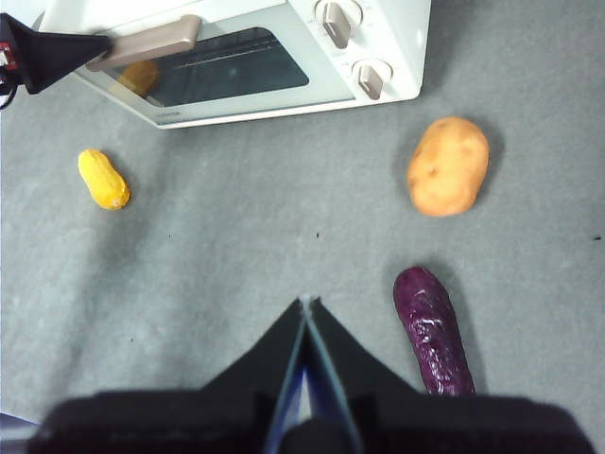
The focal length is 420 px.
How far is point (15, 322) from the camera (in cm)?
65.2
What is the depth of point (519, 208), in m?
0.374
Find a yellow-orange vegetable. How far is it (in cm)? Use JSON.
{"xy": [448, 165], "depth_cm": 35.6}
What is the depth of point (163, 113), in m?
0.543
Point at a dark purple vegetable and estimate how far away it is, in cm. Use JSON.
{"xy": [423, 305], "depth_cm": 34.4}
